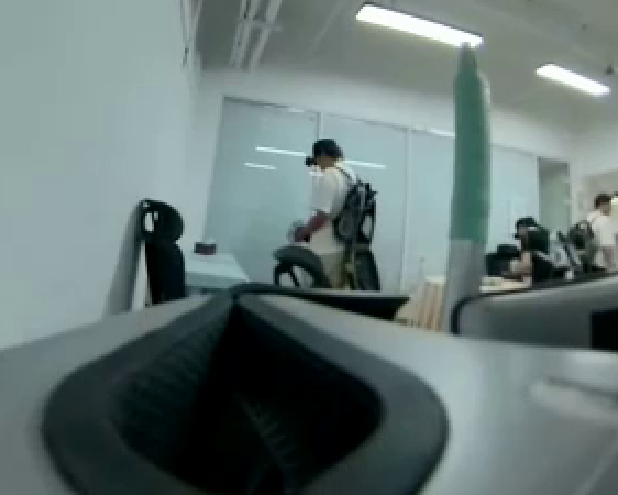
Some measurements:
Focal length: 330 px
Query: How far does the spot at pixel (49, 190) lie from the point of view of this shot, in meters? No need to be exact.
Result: Approx. 0.48 meters.
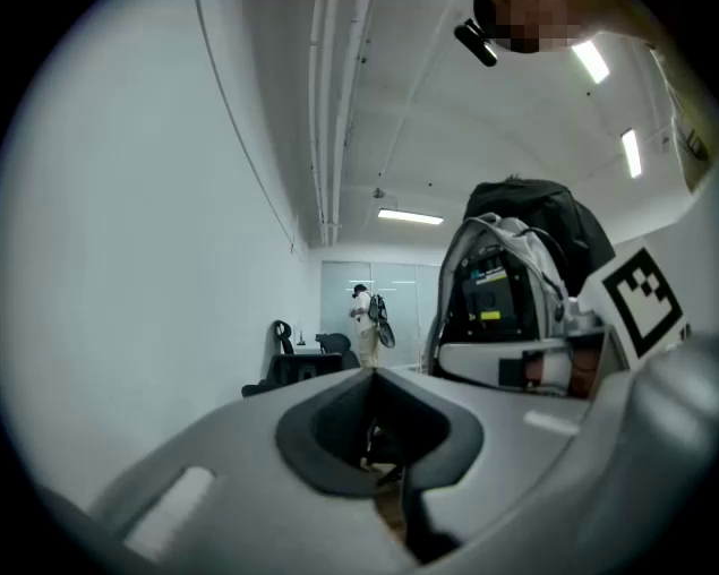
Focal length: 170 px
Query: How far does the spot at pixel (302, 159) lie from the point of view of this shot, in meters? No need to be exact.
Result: Approx. 2.08 meters.
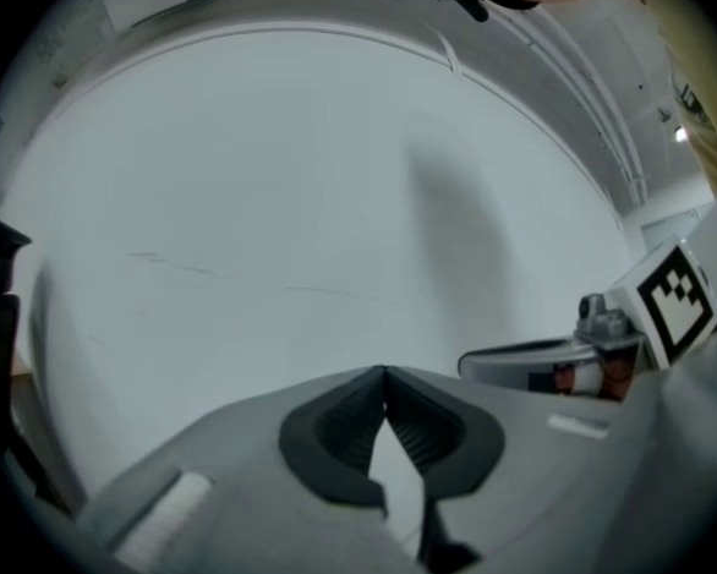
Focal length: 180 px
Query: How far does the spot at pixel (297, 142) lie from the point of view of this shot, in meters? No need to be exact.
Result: Approx. 0.25 meters.
